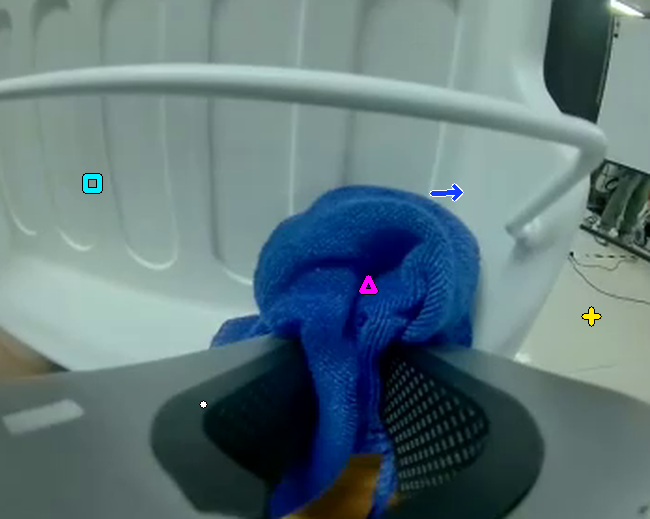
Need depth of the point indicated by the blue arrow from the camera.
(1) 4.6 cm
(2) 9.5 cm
2
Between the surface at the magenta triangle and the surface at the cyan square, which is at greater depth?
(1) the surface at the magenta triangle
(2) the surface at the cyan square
2
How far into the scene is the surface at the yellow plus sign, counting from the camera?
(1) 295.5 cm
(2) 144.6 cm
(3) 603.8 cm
2
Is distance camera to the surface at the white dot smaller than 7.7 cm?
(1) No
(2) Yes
2
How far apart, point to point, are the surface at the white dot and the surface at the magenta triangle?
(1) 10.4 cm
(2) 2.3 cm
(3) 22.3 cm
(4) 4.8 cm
4
